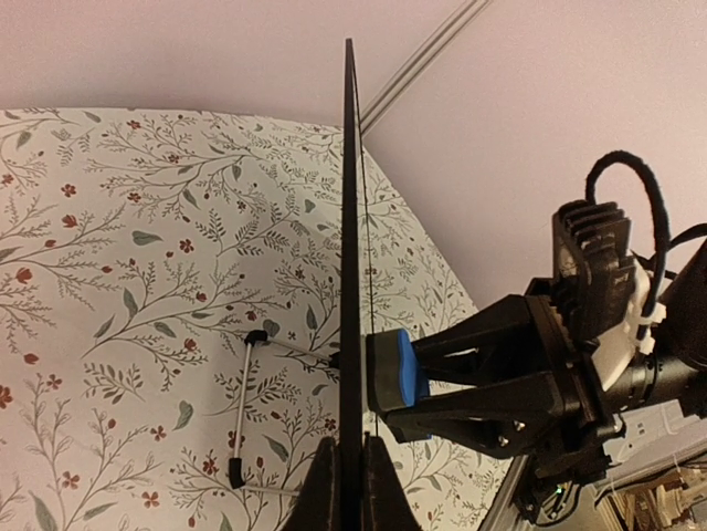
In this photo, of the spot at (380, 125) and the spot at (656, 426), the one closer to the camera is the spot at (656, 426).
Between the spot at (337, 353) and the spot at (476, 276), the one that comes first in depth is the spot at (337, 353).
The z-distance from the camera to the spot at (48, 134) is 0.313 m.
distance from the spot at (337, 353) to the spot at (48, 134) is roughly 0.421 m
The spot at (150, 58) lies at roughly 0.390 m from the camera.
Looking through the camera, the spot at (211, 239) is about 0.395 m away.
